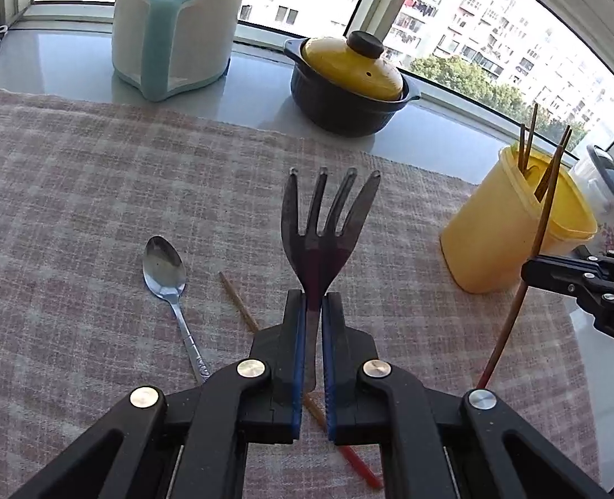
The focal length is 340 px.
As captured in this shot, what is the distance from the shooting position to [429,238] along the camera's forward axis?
0.385 m

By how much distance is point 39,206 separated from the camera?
24.3 cm

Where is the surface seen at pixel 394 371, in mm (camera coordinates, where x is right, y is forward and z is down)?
(21, 79, 31)

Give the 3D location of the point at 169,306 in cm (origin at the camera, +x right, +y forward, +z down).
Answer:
(-10.7, 25.0, 4.6)

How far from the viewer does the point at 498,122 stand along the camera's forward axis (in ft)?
2.124

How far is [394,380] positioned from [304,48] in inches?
16.83

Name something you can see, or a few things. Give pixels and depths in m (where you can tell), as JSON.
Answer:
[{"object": "metal fork", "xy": [329, 220]}, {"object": "spoon", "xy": [165, 272], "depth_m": 0.260}, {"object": "yellow lid", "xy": [351, 85], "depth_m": 0.370}, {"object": "yellow container", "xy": [487, 247], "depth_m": 0.311}]

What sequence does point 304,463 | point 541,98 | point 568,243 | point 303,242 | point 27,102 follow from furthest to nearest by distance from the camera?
point 541,98 → point 27,102 → point 568,243 → point 304,463 → point 303,242

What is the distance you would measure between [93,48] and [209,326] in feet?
1.513

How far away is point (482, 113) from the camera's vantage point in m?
0.637

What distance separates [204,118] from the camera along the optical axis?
1.223ft

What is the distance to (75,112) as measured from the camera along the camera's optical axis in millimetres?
308

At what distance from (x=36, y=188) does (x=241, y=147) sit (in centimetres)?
22.8

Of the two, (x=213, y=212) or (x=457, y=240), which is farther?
(x=457, y=240)

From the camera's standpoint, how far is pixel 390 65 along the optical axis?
409 mm

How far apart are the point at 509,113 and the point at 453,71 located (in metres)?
0.210

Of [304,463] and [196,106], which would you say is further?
[196,106]

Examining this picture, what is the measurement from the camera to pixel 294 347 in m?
0.090
